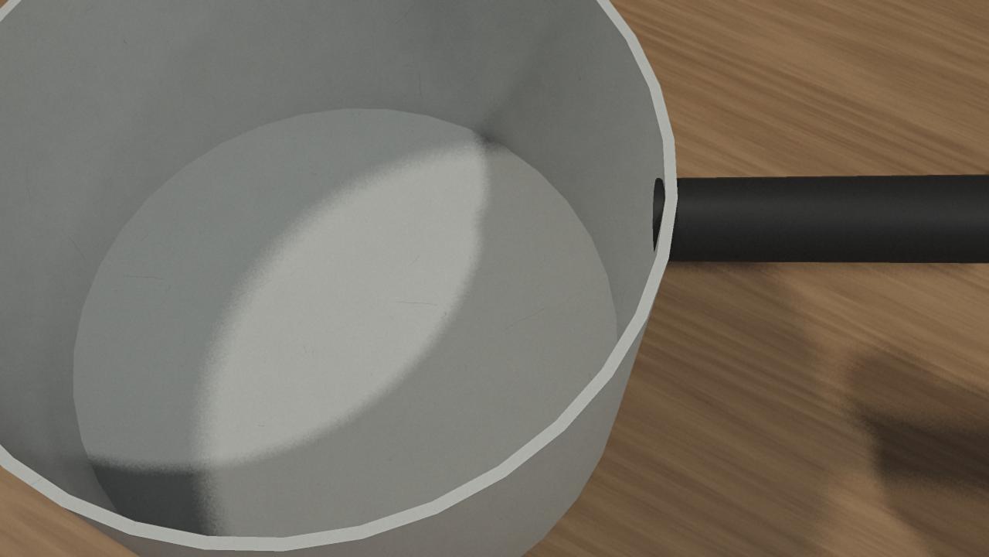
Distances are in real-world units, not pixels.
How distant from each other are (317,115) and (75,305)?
0.371 ft

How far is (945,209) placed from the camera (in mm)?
273

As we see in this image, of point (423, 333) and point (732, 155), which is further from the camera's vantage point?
point (732, 155)

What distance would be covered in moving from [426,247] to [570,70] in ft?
0.295

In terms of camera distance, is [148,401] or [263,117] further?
[263,117]

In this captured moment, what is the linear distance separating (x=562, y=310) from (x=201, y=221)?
0.444 feet

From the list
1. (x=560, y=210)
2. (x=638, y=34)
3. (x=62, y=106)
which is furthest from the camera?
(x=638, y=34)

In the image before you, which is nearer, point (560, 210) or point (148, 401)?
point (148, 401)

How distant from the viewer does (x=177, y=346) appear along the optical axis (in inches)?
15.47

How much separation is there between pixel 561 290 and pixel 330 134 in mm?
108

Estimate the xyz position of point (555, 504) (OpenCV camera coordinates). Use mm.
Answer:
(18, 66, 334)

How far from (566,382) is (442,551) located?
10.8cm

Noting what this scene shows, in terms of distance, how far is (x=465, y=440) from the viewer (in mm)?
377

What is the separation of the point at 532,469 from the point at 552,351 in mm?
121

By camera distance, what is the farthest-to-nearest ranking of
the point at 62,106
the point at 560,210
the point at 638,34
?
the point at 638,34 → the point at 560,210 → the point at 62,106

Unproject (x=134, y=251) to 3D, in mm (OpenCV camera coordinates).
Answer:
(-130, -10, 410)

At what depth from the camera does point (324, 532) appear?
0.252m

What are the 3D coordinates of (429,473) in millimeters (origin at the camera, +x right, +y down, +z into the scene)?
(-21, 64, 372)

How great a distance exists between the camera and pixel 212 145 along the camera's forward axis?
1.400 ft

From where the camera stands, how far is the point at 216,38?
38.4 centimetres

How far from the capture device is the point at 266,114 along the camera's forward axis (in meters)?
0.428

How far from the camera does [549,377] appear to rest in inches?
15.19

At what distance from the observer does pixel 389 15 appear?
386 mm
